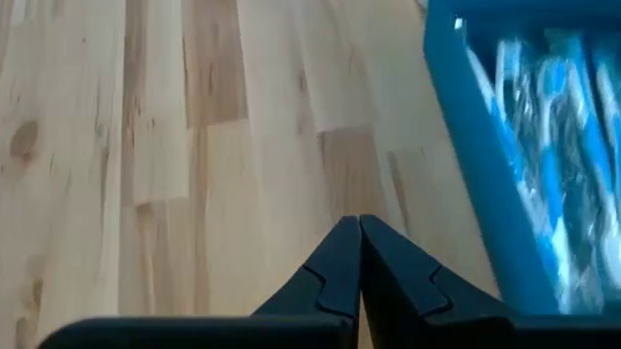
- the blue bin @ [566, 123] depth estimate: 262 mm
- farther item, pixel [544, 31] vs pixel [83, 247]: pixel [544, 31]
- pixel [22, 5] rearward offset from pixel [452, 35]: 90 mm
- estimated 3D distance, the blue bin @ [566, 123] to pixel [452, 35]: 105 mm
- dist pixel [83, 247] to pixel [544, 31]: 355 mm
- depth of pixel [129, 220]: 256 mm
